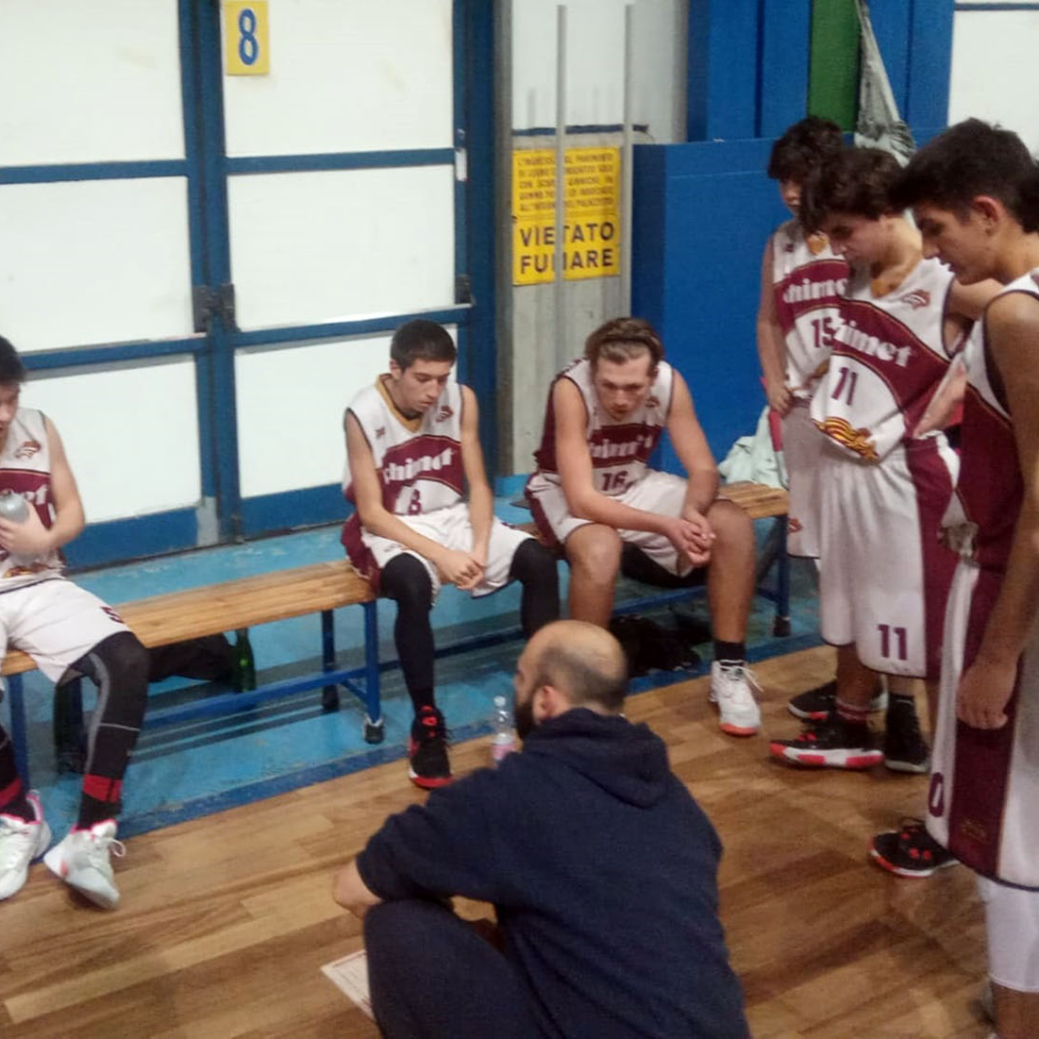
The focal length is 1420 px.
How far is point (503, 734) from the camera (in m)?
3.953
